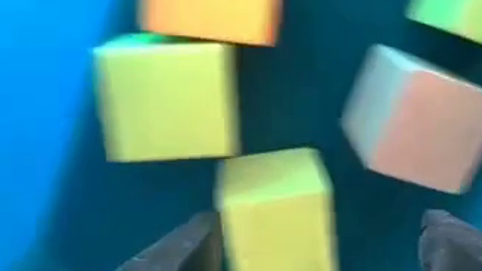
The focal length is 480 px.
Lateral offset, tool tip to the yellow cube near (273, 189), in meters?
left: 0.012 m
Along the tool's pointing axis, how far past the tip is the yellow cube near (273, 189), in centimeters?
1.1 cm
